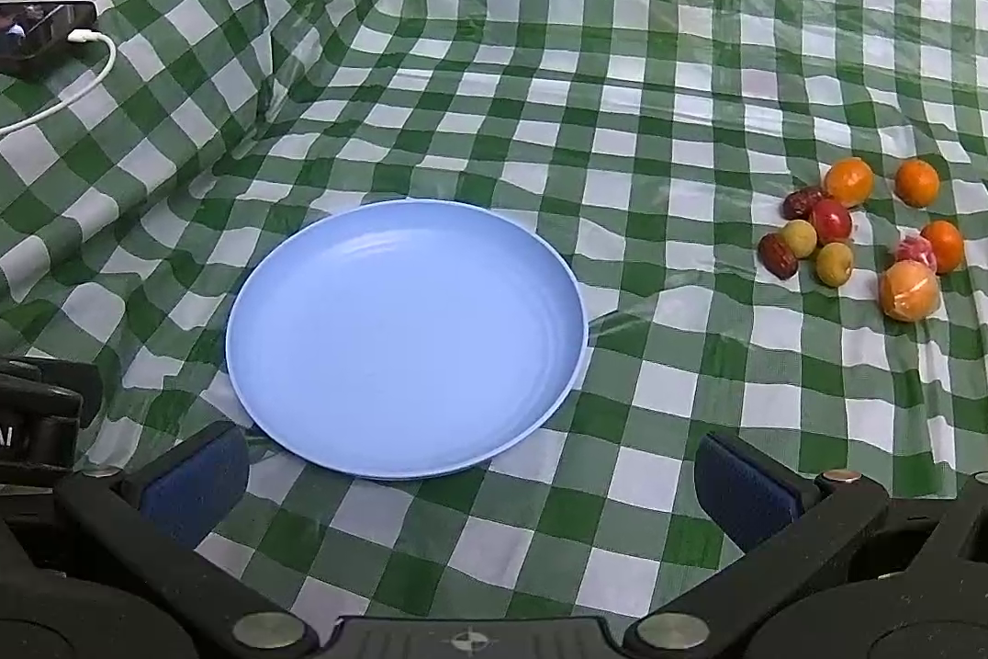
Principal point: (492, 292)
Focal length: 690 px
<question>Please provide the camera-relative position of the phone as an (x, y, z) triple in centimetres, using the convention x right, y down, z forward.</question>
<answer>(-31.0, -15.3, 35.5)</answer>
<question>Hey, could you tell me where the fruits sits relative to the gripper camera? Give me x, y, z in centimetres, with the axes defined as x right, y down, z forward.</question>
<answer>(23.8, -3.3, 41.7)</answer>
